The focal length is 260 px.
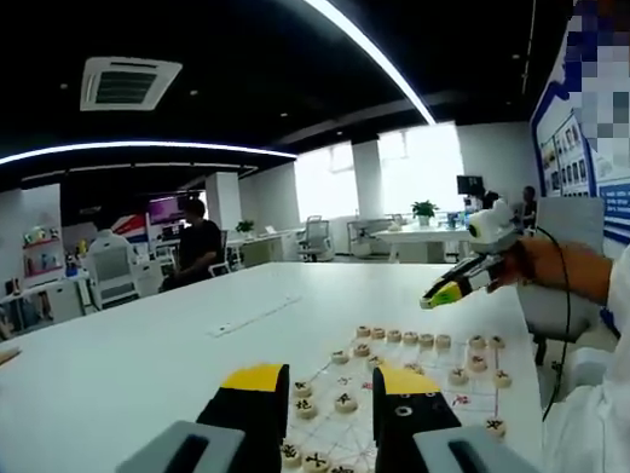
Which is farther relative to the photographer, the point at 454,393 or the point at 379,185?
the point at 379,185

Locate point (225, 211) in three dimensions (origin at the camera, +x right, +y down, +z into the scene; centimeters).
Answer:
(-239.0, -69.4, 653.6)

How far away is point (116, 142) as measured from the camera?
288.9cm

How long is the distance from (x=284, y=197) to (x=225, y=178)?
1.802m

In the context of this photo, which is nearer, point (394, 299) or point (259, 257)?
point (394, 299)

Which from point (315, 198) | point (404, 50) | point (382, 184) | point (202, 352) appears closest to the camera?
point (202, 352)

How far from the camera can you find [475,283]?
1.013 ft

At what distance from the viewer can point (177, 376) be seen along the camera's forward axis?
326mm

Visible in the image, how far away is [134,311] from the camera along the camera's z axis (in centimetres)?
67.3

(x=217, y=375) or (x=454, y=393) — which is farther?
(x=217, y=375)

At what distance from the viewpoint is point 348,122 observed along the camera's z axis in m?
4.453

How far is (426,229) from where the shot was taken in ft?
8.000

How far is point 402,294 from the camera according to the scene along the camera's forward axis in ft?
2.066

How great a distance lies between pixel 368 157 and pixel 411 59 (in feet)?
8.580

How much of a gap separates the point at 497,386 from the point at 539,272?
21.8 centimetres

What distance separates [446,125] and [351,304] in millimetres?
4732

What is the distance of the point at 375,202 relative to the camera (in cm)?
498.3

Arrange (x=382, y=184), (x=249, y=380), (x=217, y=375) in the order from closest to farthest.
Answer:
(x=249, y=380) < (x=217, y=375) < (x=382, y=184)

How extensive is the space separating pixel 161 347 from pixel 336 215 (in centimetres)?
520.0

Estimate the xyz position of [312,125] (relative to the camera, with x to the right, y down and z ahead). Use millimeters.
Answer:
(-59, -2169, 4656)

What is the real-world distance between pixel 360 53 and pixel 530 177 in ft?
11.364

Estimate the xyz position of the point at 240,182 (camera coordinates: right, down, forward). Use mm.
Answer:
(-2193, -1603, 7160)

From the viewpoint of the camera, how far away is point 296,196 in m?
6.132
